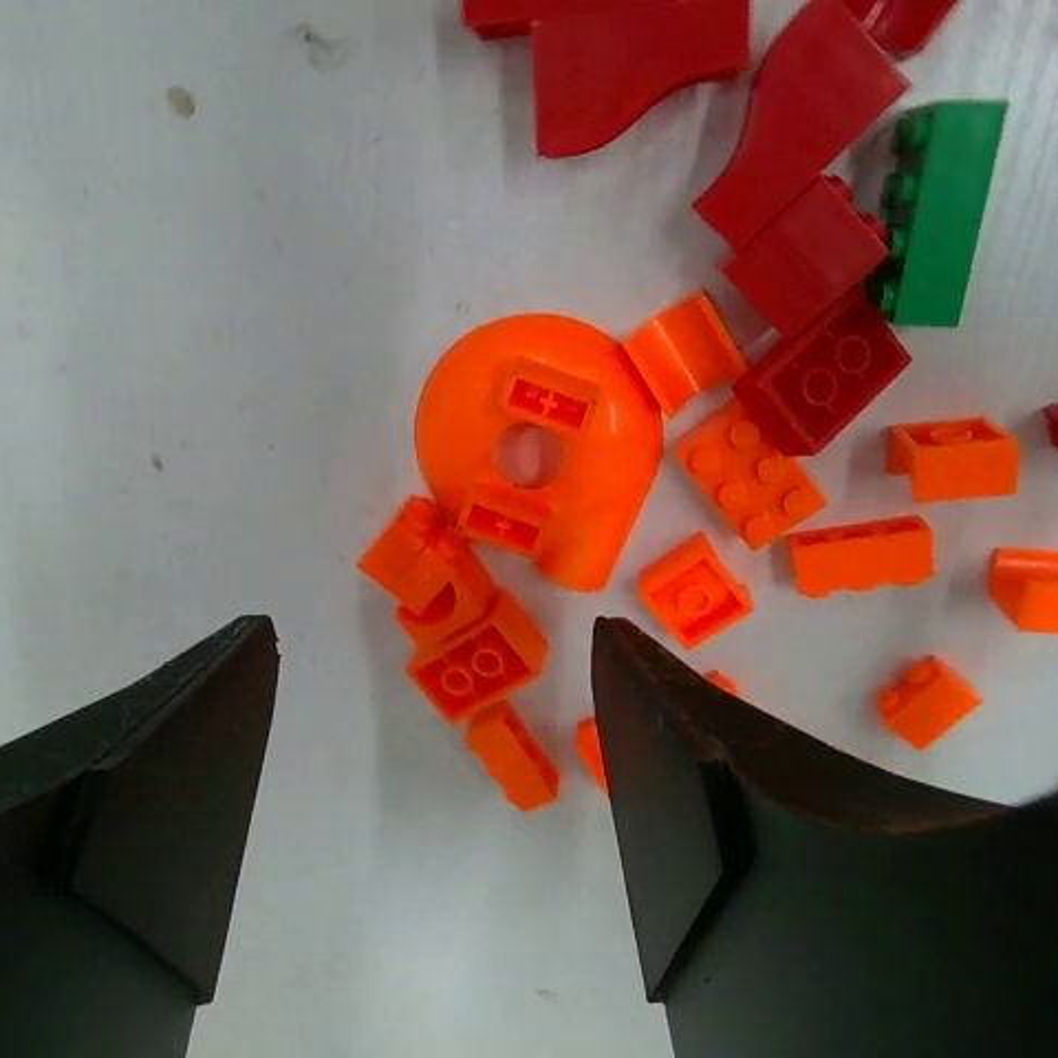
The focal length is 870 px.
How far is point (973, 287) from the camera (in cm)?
14.2
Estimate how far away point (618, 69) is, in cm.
12.7
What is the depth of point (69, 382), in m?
0.180
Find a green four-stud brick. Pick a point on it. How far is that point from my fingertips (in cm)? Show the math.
Where the fingertips would meet: at (426, 635), depth ≈ 14.9 cm
Green four-stud brick: at (946, 142), depth ≈ 12.2 cm
Ahead = object depth - fingertip depth = 12.2 - 14.9 = -2.7 cm
Right of the fingertips ≈ 7.6 cm
Down from the fingertips ≈ -7.3 cm
Straight-line distance = √(ahead² + right² + down²) = √((-2.7)² + 7.6² + (-7.3)²) = 10.9 cm
